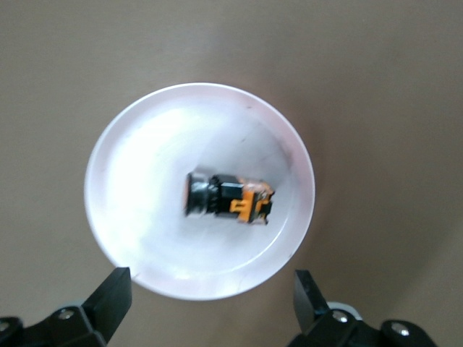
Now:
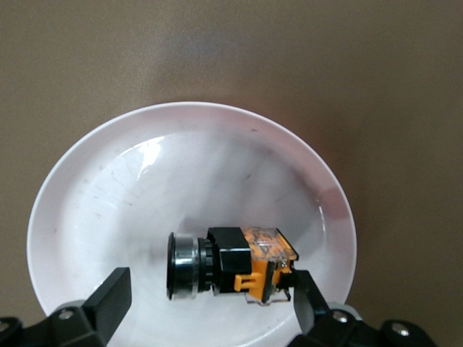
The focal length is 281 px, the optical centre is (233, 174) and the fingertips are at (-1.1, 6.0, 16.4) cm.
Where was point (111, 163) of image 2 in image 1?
[147, 124]
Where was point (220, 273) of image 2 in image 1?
[221, 199]
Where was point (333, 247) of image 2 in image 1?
[299, 196]
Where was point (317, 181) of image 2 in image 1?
[291, 147]
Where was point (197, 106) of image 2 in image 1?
[212, 87]
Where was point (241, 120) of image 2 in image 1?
[241, 99]
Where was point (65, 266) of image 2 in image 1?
[109, 194]
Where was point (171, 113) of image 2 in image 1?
[193, 90]
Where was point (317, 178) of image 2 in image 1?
[291, 145]
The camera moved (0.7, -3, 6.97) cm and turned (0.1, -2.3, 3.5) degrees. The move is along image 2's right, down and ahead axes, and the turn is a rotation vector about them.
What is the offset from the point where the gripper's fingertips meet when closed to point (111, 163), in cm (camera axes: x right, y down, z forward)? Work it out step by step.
Match in image 1: (147, 124)
Lens distortion: small
Corrected for the turn = (147, 124) rotated by (-0.1, 2.3, -3.5) degrees = (156, 130)
Shift in x = 156 − 111 = 45 px
Pixels from centre = 156 − 233 = -77 px
Depth = (focal length × move right − pixels from centre × move ahead) ÷ shift = (281 × 0.7 − (-77) × 6.97) ÷ 45 = (196.7 − (-536.69)) ÷ 45 = 733.39 ÷ 45 = 16.3 cm
Right of the camera = (x − centre x) × depth ÷ focal length = (111 − 233) × 16.3 ÷ 281 = -7.1 cm
Down from the camera = (y − centre y) × depth ÷ focal length = (163 − 174) × 16.3 ÷ 281 = -0.6 cm
From the fingertips = (right, down, depth) − fingertips = (-7.1, -0.6, 16.3) − (-1.1, 6.0, 16.4) = (-6.0, -6.6, -0.1) cm
Between the fingers? no
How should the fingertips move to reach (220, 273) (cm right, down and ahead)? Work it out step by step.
Match in image 1: (221, 199)
Lens distortion: small
Corrected for the turn = (221, 199) rotated by (-0.1, 2.3, -3.5) degrees = (234, 200)
Shift in y = 200 − 273 = -73 px
Pixels from centre = 200 − 174 = 26 px
Depth = (focal length × move down − pixels from centre × move ahead) ÷ shift = (281 × (-3) − 26 × 6.97) ÷ (-73) = (-843 − 181.22) ÷ (-73) = -1024.22 ÷ (-73) = 14.0 cm
Right of the camera = (x − centre x) × depth ÷ focal length = (220 − 233) × 14.0 ÷ 281 = -0.6 cm
Down from the camera = (y − centre y) × depth ÷ focal length = (273 − 174) × 14.0 ÷ 281 = 4.9 cm
From the fingertips = (right, down, depth) − fingertips = (-0.6, 4.9, 14.0) − (-1.1, 6.0, 16.4) = (0.5, -1.1, -2.4) cm
Between the fingers? maybe
